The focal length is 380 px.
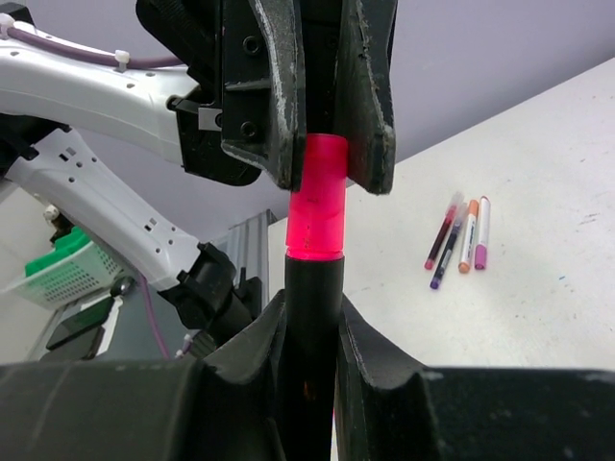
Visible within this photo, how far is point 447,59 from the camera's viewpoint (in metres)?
0.628

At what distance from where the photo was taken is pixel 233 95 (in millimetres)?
141

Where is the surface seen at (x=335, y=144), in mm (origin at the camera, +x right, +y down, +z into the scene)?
(5, -24, 98)

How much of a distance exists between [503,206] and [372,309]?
222 millimetres

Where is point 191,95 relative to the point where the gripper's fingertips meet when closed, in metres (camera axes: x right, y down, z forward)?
(-0.084, -0.115, 0.111)

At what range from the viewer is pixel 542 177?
503 mm

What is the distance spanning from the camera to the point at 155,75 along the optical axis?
27.5 cm

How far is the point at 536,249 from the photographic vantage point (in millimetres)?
429

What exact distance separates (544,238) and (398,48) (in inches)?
14.88

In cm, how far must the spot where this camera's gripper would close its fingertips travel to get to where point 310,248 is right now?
5.1

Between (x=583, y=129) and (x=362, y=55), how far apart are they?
58.4 cm

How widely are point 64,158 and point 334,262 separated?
0.372 metres

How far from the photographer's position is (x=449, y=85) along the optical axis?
65.5cm

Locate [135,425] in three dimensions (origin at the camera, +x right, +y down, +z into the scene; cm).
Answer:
(-1.5, 1.6, 3.1)

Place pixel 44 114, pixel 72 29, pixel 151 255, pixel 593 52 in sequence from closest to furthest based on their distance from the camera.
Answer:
pixel 44 114, pixel 151 255, pixel 72 29, pixel 593 52

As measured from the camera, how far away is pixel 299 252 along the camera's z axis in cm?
10.1

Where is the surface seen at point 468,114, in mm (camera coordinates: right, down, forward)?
(282, -224, 690)

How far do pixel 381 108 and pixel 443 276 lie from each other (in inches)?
16.19

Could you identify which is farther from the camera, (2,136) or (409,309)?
(409,309)

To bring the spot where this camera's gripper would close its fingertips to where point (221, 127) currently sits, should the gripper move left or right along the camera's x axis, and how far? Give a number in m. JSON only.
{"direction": "left", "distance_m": 0.035}

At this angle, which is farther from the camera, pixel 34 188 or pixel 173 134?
pixel 34 188

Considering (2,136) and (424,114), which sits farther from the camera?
(424,114)

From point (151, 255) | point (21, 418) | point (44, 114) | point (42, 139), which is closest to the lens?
point (21, 418)

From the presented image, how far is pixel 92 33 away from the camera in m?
0.547

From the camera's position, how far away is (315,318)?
0.338 ft

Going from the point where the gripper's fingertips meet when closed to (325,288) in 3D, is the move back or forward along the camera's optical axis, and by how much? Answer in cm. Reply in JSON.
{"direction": "back", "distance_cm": 4.7}

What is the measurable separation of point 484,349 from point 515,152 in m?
0.332
